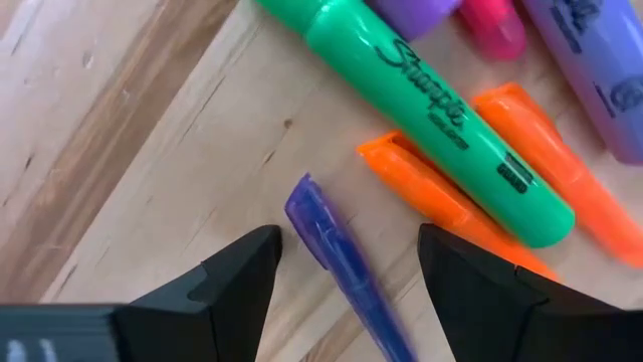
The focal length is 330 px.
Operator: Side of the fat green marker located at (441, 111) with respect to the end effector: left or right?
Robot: right
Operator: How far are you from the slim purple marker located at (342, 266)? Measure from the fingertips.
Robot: 2.0 cm
